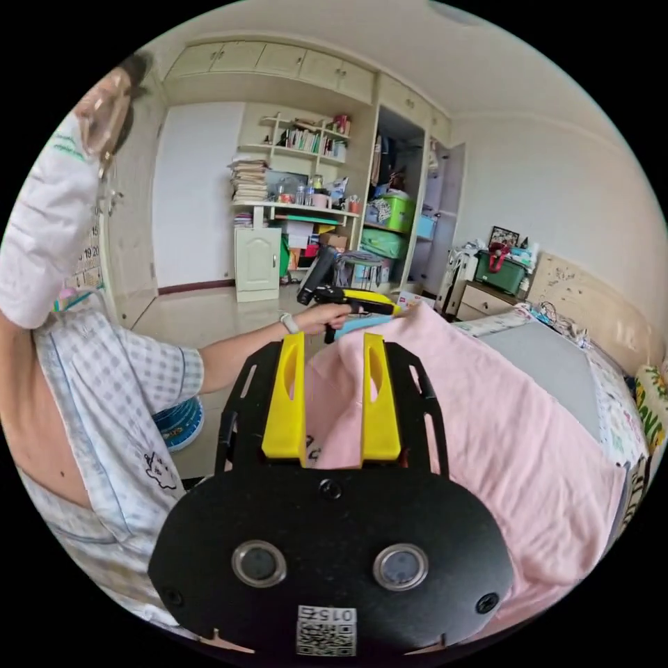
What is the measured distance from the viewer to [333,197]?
2.020 metres

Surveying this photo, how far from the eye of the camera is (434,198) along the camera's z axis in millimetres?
2334

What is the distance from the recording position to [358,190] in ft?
6.274

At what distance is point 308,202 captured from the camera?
1740 millimetres

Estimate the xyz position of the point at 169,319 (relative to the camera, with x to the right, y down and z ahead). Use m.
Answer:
(-1.627, -0.179, 1.512)

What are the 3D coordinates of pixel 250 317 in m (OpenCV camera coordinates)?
(-0.769, -0.187, 1.700)

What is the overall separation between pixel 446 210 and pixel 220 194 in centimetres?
310.2

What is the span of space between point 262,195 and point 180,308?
145.7cm

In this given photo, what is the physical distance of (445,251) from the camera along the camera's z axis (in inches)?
96.97

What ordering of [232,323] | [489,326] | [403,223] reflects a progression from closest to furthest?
[489,326]
[232,323]
[403,223]

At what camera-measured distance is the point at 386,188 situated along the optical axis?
1978mm

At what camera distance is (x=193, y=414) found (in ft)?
2.157

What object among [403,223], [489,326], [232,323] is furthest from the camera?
[403,223]

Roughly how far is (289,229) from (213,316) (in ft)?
4.136

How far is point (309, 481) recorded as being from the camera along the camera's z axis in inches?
1.80

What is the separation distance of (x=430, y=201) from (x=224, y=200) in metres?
2.909

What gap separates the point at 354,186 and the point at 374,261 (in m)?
1.140

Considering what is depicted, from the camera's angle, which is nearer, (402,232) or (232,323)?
(232,323)

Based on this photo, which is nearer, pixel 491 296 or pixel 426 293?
pixel 491 296

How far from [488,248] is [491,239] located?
12.77 inches

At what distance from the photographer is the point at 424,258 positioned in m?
2.873

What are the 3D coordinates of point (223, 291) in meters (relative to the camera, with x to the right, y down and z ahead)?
(-1.369, -0.571, 2.153)
